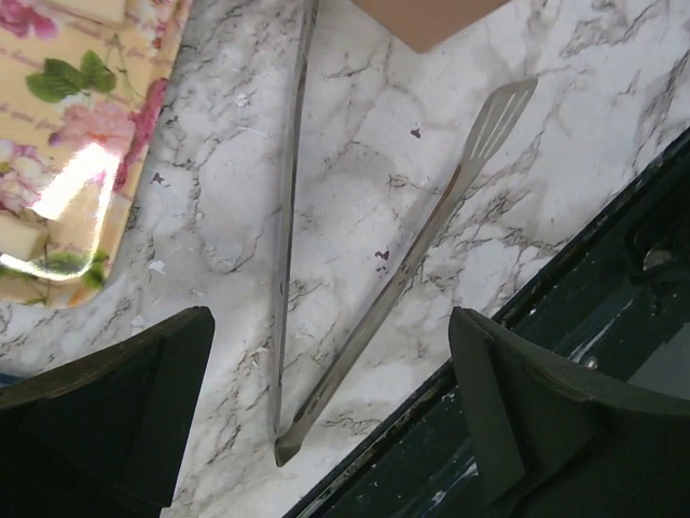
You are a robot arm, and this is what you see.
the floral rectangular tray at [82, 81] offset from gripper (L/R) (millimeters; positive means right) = -121
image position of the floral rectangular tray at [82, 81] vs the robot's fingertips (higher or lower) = higher
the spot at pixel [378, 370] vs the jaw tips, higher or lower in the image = lower
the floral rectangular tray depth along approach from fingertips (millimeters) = 115
